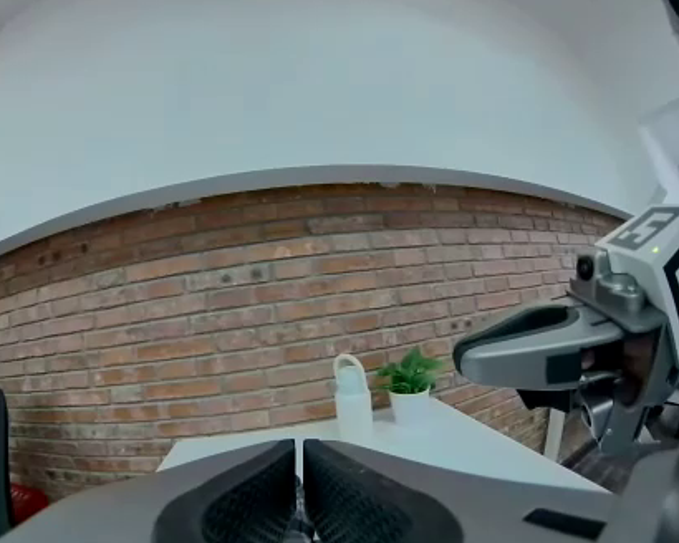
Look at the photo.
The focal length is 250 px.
What depth would a depth sensor at the camera report for the surface at (184,288)?
24.8 in
In this image, which is closer: the bottle or the surface at (264,328)?
the bottle
Looking at this photo, what's the depth of the surface at (416,437)?
20.6 in
